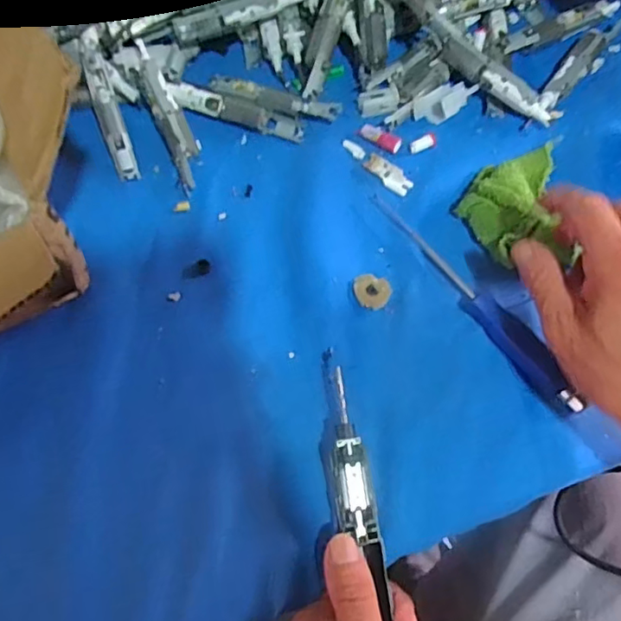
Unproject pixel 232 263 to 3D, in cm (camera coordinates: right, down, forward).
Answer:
(-5.4, -3.3, 39.8)

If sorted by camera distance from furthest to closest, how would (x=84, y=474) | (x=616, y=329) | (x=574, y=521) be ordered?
(x=574, y=521), (x=84, y=474), (x=616, y=329)

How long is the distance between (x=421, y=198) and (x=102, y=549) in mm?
308

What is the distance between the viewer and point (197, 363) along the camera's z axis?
364mm

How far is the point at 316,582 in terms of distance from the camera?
1.013ft

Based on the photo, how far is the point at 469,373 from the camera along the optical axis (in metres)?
0.36

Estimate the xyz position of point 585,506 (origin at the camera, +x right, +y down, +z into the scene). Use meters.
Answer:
(0.226, 0.161, 0.471)

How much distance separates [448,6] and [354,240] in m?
0.23

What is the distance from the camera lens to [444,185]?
16.56 inches

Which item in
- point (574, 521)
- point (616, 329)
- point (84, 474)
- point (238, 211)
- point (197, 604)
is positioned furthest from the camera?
point (574, 521)

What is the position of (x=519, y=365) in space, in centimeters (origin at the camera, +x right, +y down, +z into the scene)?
(12.9, 3.4, 35.6)

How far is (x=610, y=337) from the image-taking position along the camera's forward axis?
0.928ft

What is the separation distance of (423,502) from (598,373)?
11.9 cm

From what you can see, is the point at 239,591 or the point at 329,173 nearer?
the point at 239,591

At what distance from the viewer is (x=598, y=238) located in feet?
0.96

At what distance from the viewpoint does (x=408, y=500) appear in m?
0.33

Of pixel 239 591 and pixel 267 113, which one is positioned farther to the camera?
pixel 267 113

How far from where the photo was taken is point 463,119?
17.55 inches

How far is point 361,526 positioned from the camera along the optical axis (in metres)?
0.31

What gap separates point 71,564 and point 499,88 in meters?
0.43

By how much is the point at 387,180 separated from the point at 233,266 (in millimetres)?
131

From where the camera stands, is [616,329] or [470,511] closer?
[616,329]

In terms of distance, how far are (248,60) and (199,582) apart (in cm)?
39.2
